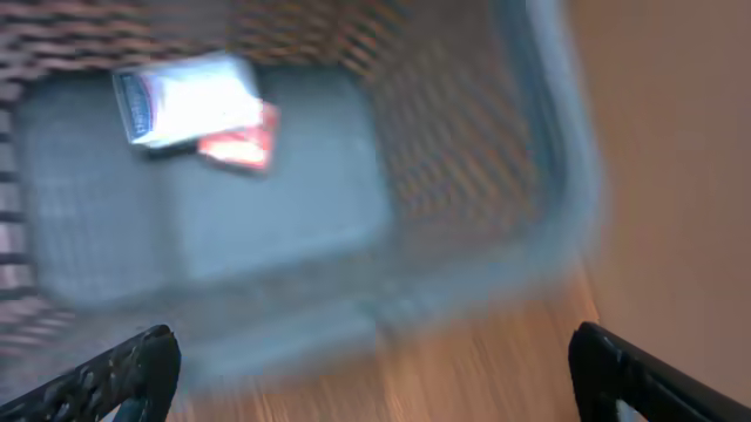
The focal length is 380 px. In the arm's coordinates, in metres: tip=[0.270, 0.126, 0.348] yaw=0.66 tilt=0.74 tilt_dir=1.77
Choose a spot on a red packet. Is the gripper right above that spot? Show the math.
Red packet: pixel (241, 147)
Where the gripper would land: (300, 317)
Gap right in the image ≈ -0.028 m
Gap up in the image ≈ 0.162 m
Image right, in the arm's axes = (cos(yaw), sin(yaw)) = (cos(0.66), sin(0.66)) = (0.790, 0.613)
Image up, in the arm's axes = (-sin(yaw), cos(yaw)) = (-0.613, 0.790)
Move = gap right × image right + gap up × image up = -0.028 × (0.790, 0.613) + 0.162 × (-0.613, 0.790) = (-0.121, 0.111) m
New position = tip + move = (0.270, 0.126) + (-0.121, 0.111) = (0.149, 0.237) m
Distance to move = √((-0.121)² + 0.111²) = 0.164 m
Lined up (within 0.02 m)? 0.164 ≥ 0.02, so no
